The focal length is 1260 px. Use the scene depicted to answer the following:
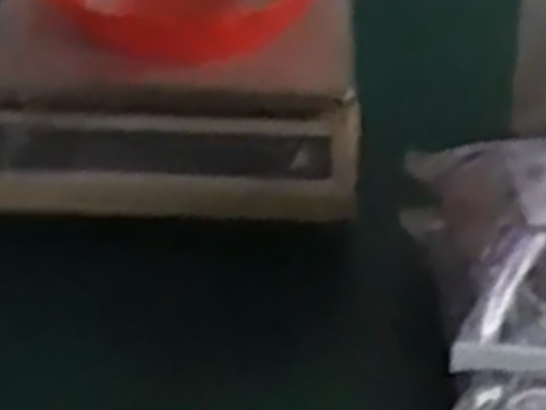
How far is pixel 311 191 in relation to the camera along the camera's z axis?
820 mm

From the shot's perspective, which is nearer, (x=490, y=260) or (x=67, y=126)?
(x=490, y=260)

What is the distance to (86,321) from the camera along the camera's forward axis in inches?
34.04

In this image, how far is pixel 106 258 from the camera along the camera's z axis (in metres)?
0.839

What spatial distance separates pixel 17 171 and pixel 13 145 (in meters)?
0.017

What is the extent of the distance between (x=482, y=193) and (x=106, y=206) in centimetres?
24.1

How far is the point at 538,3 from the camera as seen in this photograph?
0.861m

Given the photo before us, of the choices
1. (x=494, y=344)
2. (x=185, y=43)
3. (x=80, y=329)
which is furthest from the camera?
(x=80, y=329)

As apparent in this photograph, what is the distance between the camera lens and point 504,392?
2.297ft

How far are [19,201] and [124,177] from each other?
7.2 centimetres

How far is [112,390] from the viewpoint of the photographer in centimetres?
88.1

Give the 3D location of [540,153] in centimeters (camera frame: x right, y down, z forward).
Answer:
(15.4, -3.0, 73.1)

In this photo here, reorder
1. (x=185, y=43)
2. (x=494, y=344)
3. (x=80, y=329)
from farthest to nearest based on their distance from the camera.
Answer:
(x=80, y=329) > (x=185, y=43) > (x=494, y=344)

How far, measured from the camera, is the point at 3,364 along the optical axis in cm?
88.9

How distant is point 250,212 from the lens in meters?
0.825

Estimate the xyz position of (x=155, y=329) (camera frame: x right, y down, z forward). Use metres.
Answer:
(-0.080, 0.085, 0.856)

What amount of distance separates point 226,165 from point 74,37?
0.128 m

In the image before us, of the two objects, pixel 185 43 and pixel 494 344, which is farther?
pixel 185 43

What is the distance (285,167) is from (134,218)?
104 mm

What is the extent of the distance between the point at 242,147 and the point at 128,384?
0.642ft

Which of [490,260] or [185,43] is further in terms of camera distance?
[185,43]

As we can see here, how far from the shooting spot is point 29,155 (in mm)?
799

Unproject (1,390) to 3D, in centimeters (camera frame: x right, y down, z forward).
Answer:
(-19.4, 13.2, 89.3)
